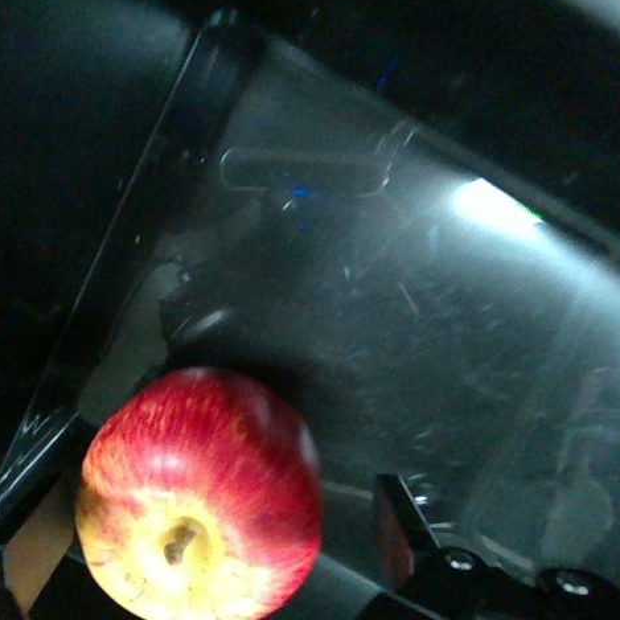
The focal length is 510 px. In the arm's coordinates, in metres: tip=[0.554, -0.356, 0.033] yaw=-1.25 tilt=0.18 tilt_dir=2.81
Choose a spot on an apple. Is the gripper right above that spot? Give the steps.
Apple: pixel (201, 495)
Going straight down, the gripper lands at: (222, 502)
Error right in the picture ≈ 0.001 m
Error up in the picture ≈ 0.023 m
Picture right, in the arm's axes = (cos(yaw), sin(yaw)) = (cos(-1.25), sin(-1.25)) = (0.315, -0.949)
Picture up, in the arm's axes = (-sin(yaw), cos(yaw)) = (0.949, 0.315)
Move = error right · picture right + error up · picture up = 0.001 · (0.315, -0.949) + 0.023 · (0.949, 0.315) = (0.022, 0.006) m
New position = tip + move = (0.554, -0.356) + (0.022, 0.006) = (0.576, -0.350) m
Distance to move = √(0.022² + 0.006²) = 0.023 m
Lined up (within 0.02 m)? 0.023 ≥ 0.02, so no
